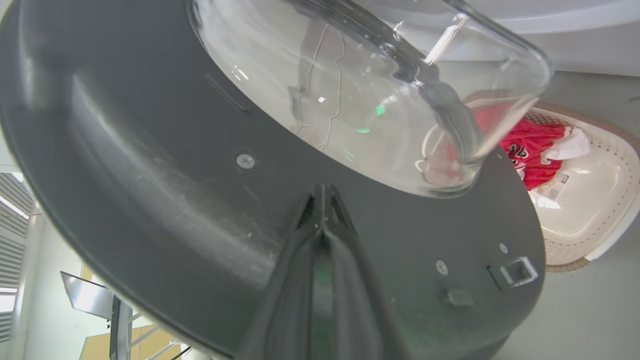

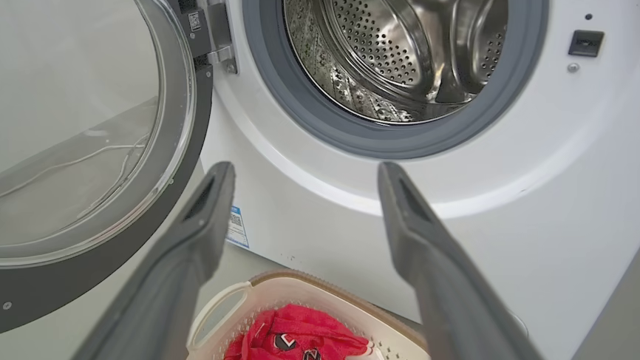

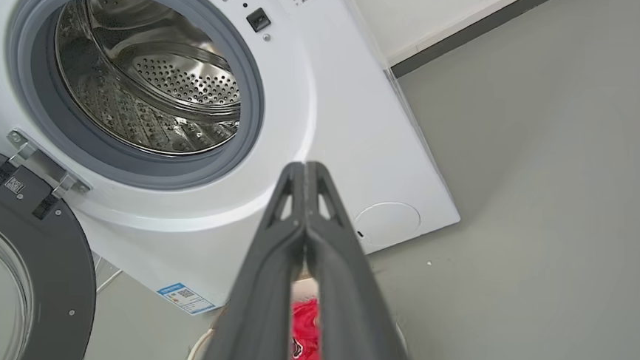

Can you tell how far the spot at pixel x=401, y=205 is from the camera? 61.0 cm
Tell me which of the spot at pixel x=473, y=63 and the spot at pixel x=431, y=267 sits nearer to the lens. The spot at pixel x=431, y=267
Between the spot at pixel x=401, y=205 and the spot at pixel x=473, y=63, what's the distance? 55.8 cm
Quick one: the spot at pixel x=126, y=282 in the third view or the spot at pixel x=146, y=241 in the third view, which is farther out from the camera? The spot at pixel x=126, y=282 in the third view
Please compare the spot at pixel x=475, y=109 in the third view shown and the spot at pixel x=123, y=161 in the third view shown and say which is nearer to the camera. The spot at pixel x=123, y=161 in the third view shown
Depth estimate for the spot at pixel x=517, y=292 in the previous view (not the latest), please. 48.2 cm
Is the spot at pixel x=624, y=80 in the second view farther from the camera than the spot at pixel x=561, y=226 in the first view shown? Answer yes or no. No
